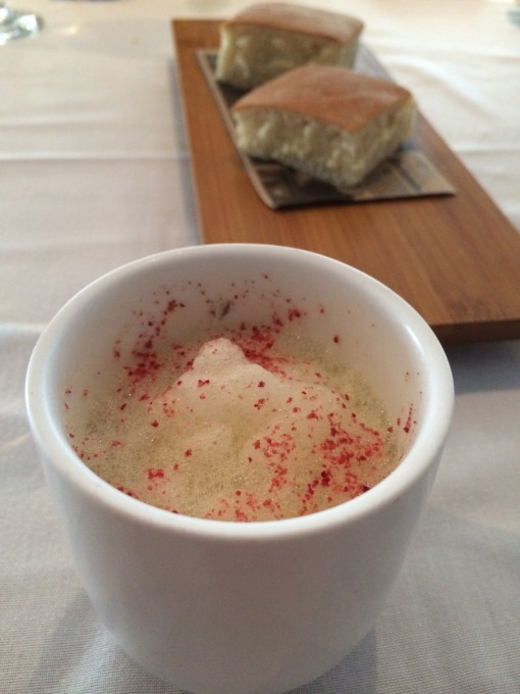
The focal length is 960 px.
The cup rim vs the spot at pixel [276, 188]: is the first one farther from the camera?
No
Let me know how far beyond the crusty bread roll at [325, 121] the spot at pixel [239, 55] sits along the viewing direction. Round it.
7 cm
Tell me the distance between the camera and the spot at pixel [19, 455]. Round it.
25 cm
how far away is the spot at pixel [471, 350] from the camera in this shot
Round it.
28 cm
